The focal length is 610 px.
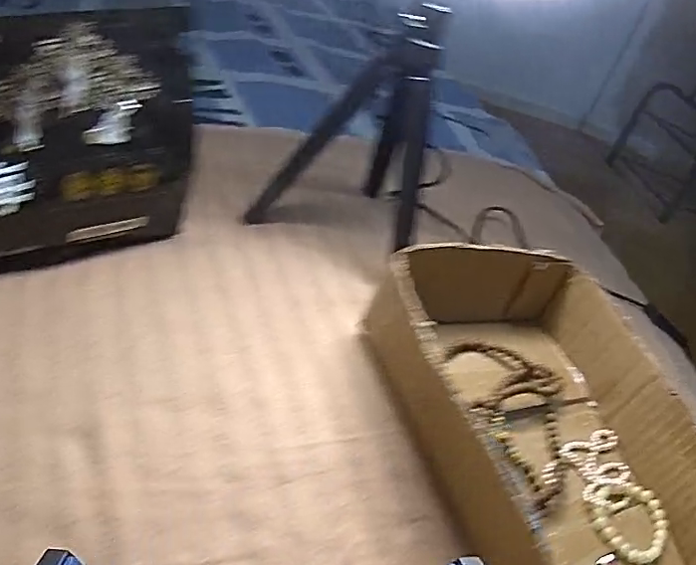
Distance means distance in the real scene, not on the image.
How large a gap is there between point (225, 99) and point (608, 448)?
0.489 metres

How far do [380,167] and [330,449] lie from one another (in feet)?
0.873

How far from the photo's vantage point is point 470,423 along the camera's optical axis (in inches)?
10.94

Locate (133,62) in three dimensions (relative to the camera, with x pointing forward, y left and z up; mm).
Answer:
(328, 118, 133)

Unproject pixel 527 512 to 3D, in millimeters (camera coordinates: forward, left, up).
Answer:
(244, -80, -95)

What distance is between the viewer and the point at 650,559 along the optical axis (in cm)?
31.3

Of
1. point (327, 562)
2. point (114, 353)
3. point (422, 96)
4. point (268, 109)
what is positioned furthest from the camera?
point (268, 109)

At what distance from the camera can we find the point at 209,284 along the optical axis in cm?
38.0

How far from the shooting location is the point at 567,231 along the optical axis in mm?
637

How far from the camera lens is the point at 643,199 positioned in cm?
189.7

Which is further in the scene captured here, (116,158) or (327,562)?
(116,158)

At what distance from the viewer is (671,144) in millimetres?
2284

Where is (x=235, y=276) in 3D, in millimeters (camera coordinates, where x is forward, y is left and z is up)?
(394, 72, 5)

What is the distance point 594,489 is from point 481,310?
0.146 m

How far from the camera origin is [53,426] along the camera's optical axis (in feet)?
0.876

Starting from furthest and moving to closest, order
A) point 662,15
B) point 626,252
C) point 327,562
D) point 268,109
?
point 662,15 → point 626,252 → point 268,109 → point 327,562

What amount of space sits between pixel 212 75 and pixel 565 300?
46.1cm

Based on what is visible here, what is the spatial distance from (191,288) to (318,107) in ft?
1.214

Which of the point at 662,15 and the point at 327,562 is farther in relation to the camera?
the point at 662,15

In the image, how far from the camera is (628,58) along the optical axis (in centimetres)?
201.6

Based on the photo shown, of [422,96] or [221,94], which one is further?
[221,94]

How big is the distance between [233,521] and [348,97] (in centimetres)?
28.0

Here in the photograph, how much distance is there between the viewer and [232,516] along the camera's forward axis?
0.867 feet
